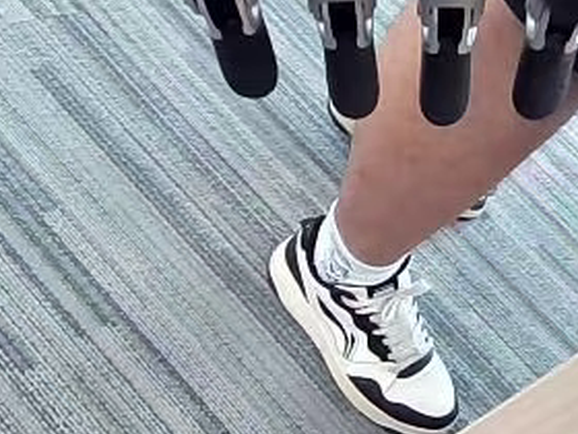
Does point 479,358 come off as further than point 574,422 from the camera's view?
Yes

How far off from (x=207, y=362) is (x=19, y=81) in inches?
15.26

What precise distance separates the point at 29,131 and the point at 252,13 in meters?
0.663

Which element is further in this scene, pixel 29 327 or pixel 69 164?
pixel 69 164

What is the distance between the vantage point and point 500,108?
39.4 cm

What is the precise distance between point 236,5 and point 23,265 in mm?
580

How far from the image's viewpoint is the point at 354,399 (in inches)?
25.95

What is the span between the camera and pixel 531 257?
0.912m

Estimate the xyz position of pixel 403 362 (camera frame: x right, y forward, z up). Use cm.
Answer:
(11.9, 64.1, -15.1)

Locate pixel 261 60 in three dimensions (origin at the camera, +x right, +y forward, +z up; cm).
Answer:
(-0.6, 16.5, 3.9)

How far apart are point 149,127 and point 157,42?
0.153 metres

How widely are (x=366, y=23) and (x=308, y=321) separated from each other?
552 mm

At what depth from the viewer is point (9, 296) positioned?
0.643m

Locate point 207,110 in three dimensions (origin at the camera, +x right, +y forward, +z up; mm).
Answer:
(-100, 861, 138)

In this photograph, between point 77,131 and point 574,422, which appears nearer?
point 574,422

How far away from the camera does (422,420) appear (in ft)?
2.098

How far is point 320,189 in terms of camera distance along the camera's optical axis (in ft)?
2.779

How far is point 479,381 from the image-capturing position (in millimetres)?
750

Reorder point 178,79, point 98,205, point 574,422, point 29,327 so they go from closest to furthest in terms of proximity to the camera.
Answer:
point 574,422
point 29,327
point 98,205
point 178,79

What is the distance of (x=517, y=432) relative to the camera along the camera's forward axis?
0.292 m

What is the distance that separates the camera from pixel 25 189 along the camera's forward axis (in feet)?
2.344

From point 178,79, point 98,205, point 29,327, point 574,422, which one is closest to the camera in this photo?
point 574,422

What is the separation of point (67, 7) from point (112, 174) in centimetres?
26.5
